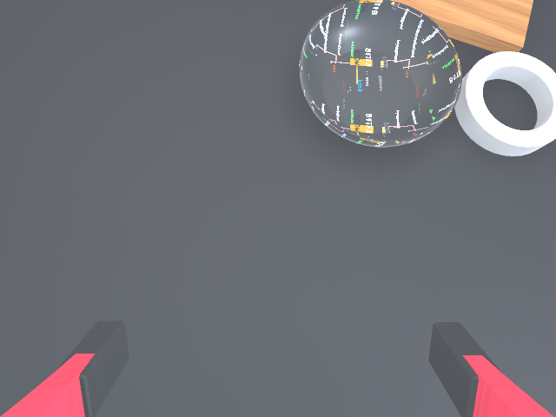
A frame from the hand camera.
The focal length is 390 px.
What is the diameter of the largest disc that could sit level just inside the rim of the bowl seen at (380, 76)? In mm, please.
159
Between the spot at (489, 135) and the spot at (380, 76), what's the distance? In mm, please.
130
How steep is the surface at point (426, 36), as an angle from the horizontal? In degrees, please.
68
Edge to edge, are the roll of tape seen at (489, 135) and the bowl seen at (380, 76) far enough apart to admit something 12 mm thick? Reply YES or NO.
YES.
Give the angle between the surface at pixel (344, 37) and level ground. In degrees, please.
39
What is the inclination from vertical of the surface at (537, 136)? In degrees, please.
90
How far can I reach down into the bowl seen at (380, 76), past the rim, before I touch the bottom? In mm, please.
42
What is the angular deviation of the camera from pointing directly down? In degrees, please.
15
